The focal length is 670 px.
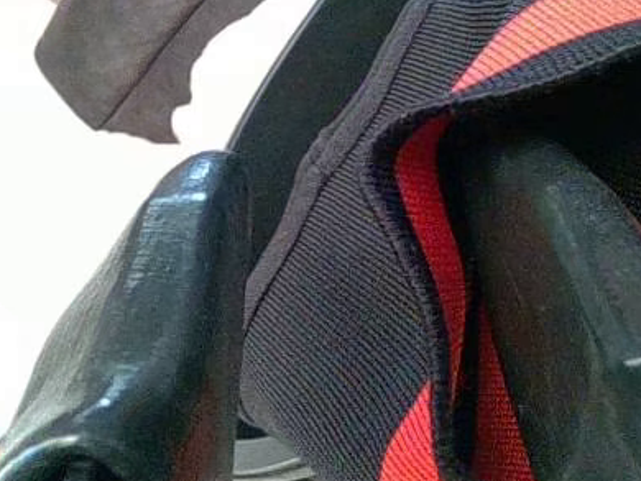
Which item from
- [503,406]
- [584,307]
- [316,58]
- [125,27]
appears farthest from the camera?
[125,27]

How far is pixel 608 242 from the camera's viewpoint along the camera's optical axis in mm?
62

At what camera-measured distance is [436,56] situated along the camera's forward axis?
0.354 ft

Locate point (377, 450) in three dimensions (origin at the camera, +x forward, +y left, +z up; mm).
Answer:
(99, -8, -30)

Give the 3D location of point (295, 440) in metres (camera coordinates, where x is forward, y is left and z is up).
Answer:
(0.123, 0.005, -0.036)

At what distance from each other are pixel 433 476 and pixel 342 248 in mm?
44

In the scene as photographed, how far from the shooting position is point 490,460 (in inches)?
3.34

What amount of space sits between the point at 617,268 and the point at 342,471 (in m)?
0.064

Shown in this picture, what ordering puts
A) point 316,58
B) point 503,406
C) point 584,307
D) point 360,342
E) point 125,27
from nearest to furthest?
point 584,307 → point 503,406 → point 360,342 → point 316,58 → point 125,27

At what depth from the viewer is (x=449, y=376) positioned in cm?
8.7

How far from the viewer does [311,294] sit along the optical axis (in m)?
0.126

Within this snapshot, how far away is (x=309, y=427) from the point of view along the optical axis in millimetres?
117

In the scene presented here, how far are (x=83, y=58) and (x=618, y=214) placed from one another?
1.115 metres

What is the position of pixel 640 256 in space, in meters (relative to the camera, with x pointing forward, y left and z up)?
(0.061, -0.030, -0.002)

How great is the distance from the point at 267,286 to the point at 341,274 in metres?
0.029

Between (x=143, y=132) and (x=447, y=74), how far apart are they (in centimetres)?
103.6

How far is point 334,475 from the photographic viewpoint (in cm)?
11.3

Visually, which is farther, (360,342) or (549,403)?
(360,342)

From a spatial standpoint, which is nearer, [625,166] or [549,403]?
[549,403]

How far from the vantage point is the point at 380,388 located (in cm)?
10.0

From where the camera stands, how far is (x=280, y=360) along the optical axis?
131mm

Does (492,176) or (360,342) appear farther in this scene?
(360,342)

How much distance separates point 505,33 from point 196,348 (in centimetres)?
5.8
